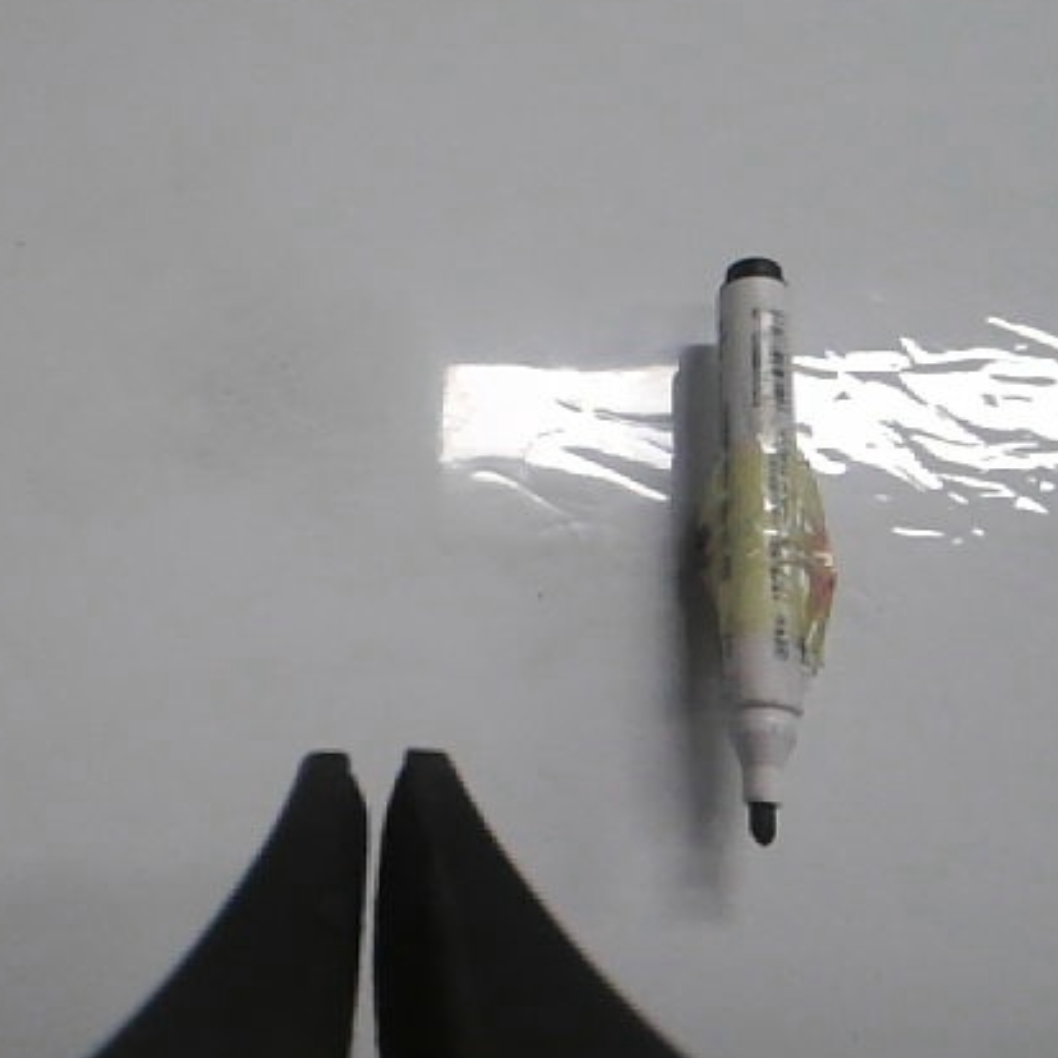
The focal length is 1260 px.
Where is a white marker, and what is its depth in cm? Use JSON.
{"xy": [769, 567], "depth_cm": 26.2}
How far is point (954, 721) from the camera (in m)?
0.273
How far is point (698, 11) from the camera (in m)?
0.346
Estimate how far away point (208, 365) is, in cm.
30.2
